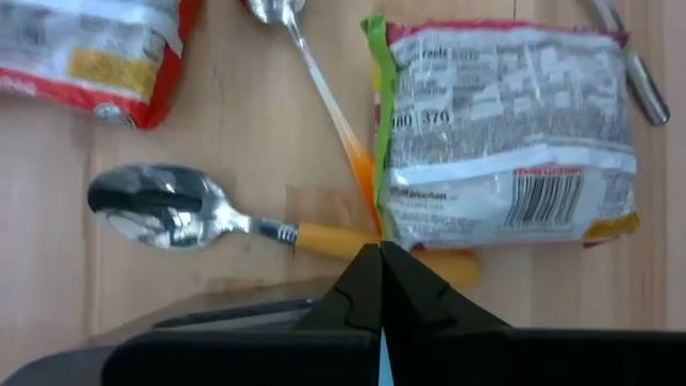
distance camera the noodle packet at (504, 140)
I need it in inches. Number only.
5.3

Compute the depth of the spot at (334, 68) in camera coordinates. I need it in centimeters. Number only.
17.9

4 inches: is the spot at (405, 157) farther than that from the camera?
yes

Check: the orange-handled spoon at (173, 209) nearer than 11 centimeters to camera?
no

